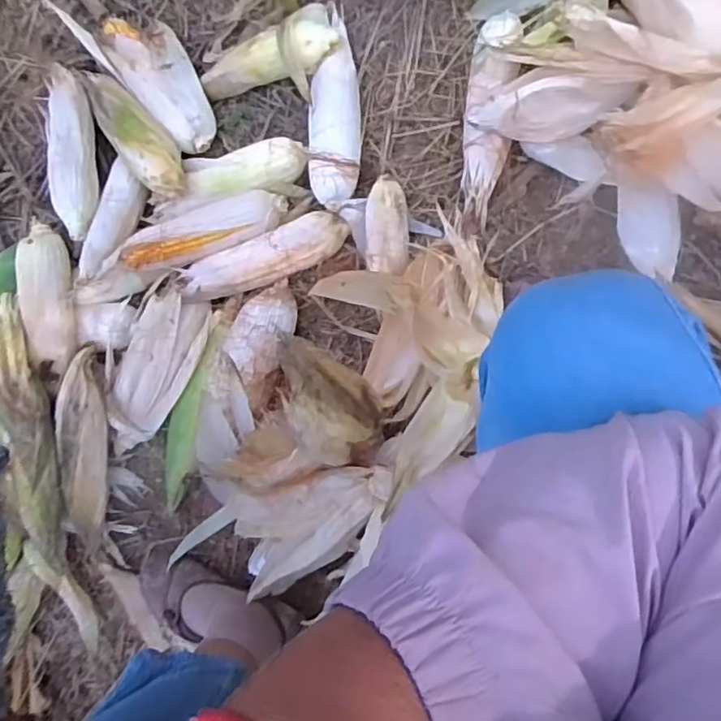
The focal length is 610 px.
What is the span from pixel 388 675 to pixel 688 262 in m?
0.73

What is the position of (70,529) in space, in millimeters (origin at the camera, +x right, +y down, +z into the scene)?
(-397, 231, 832)

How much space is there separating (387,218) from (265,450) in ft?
1.07

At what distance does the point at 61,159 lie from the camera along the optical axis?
31.88 inches

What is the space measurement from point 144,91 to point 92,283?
27.7 centimetres

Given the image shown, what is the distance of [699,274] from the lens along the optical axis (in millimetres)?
740

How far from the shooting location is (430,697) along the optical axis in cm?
15.6

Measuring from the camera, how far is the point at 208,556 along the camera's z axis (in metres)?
0.84

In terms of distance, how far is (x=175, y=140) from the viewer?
81.2 cm

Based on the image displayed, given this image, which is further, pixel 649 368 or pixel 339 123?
pixel 339 123

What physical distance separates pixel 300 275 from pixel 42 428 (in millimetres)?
384

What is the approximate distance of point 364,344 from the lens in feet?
2.70

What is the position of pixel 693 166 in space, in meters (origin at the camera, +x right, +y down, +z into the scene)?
(0.383, -0.224, 0.700)

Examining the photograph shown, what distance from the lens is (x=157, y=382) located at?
0.82m

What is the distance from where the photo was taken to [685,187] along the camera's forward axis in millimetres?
699

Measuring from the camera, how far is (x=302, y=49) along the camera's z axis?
0.77m

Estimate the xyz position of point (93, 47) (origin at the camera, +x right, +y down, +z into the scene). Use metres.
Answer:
(-0.381, -0.447, 0.869)

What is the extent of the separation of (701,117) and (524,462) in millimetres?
651

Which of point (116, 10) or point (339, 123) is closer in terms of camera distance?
point (339, 123)

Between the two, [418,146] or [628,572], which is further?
[418,146]

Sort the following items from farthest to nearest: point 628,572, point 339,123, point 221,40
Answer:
point 221,40, point 339,123, point 628,572

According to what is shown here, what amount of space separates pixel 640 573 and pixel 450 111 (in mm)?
732

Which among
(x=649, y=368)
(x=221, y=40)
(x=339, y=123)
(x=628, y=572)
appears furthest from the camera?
(x=221, y=40)
